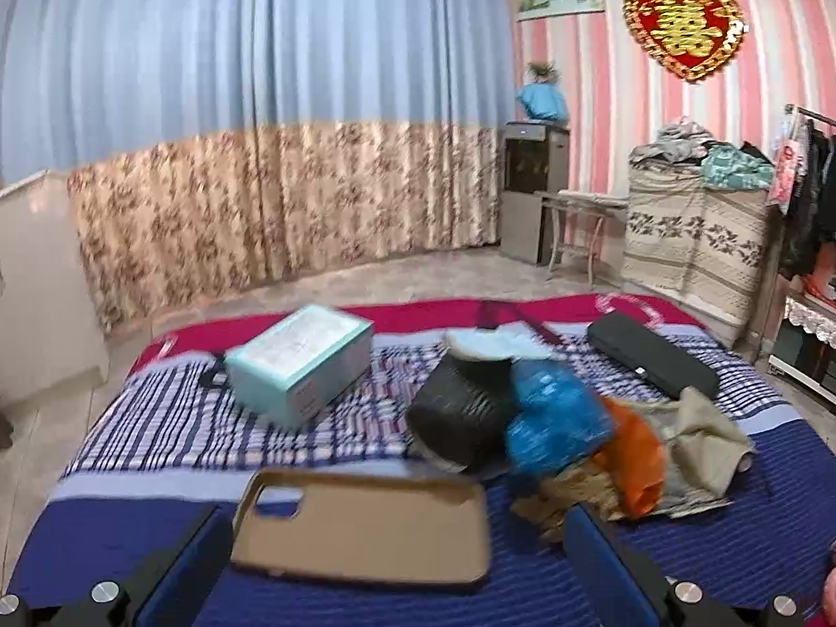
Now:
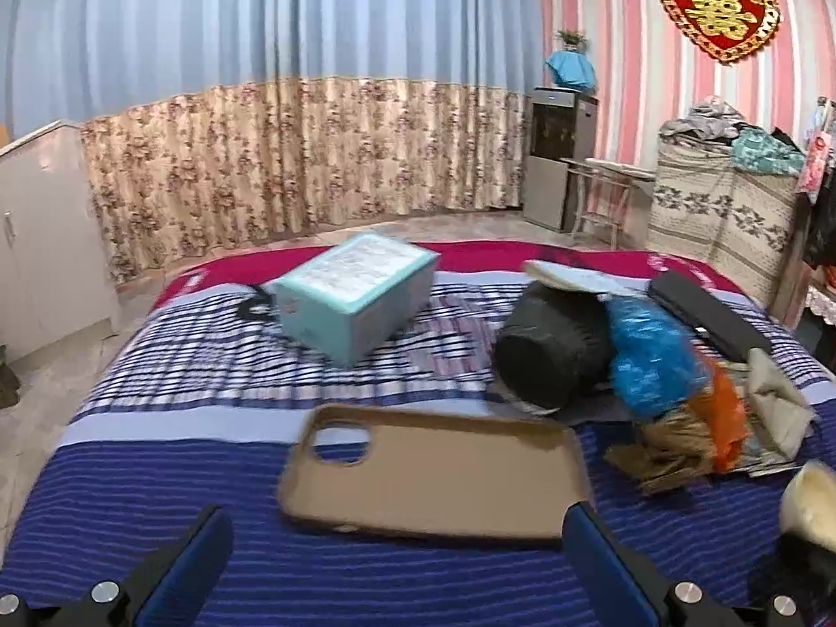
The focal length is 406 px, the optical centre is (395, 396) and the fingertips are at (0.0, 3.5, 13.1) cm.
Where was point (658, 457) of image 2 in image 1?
[559, 508]
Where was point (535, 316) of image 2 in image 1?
[443, 385]
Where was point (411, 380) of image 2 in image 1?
[341, 444]
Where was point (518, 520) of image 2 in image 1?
[426, 568]
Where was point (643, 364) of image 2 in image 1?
[536, 427]
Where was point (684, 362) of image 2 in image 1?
[581, 420]
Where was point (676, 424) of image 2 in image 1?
[573, 479]
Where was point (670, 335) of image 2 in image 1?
[569, 396]
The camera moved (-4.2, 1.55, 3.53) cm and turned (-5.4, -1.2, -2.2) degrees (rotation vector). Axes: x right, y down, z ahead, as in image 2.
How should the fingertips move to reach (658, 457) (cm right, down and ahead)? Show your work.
In image 1: (559, 508)
Lens distortion: too large to triangulate
Estimated depth ≈ 17.2 cm
Right of the camera ≈ 13.4 cm
Down from the camera ≈ 3.1 cm
From the fingertips = (right, down, depth) − fingertips = (13.4, 3.1, 17.2) − (0.0, 3.5, 13.1) = (13.4, -0.4, 4.1) cm
Would the fingertips close on that exact spot? no
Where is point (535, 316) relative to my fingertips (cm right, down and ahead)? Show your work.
In image 1: (443, 385)
Lens distortion: too large to triangulate
Estimated depth ≈ 21.5 cm
Right of the camera ≈ 7.8 cm
Down from the camera ≈ -4.5 cm
From the fingertips = (right, down, depth) − fingertips = (7.8, -4.5, 21.5) − (0.0, 3.5, 13.1) = (7.8, -8.0, 8.4) cm
Would the fingertips close on that exact spot? no
